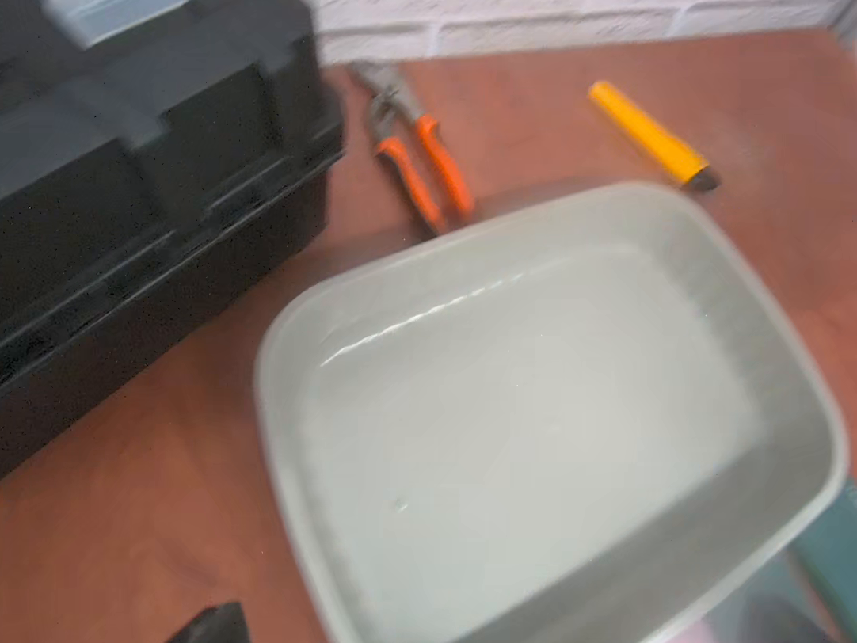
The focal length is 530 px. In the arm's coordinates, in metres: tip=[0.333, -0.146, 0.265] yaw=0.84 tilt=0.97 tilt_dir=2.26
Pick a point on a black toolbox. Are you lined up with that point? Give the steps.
Black toolbox: pixel (47, 114)
Where the gripper would land, going straight down: (412, 618)
Offset right in the picture ≈ -0.163 m
Offset up in the picture ≈ 0.164 m
Picture right, in the arm's axes = (cos(yaw), sin(yaw)) = (cos(0.84), sin(0.84)) = (0.667, 0.745)
Picture up, in the arm's axes = (-sin(yaw), cos(yaw)) = (-0.745, 0.667)
Move = offset right * picture right + offset up * picture up = -0.163 * (0.667, 0.745) + 0.164 * (-0.745, 0.667) = (-0.231, -0.012) m
New position = tip + move = (0.333, -0.146) + (-0.231, -0.012) = (0.102, -0.158) m
Distance to move = sqrt((-0.231)^2 + (-0.012)^2) = 0.231 m
Lined up (within 0.02 m)? 0.231 >= 0.02, so no
